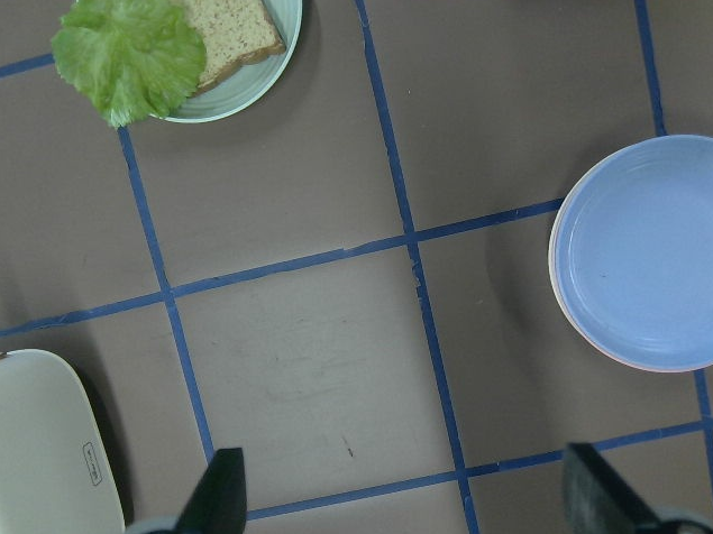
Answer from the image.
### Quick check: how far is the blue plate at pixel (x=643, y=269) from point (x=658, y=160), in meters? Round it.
Straight line: 0.10 meters.

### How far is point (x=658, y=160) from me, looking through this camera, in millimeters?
Close to 459 millimeters.

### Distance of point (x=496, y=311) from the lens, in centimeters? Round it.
50 centimeters.

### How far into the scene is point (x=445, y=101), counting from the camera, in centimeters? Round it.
The camera is 48 centimeters from point (x=445, y=101).

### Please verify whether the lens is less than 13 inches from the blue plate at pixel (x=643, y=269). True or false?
False.

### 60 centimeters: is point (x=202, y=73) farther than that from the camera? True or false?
False.

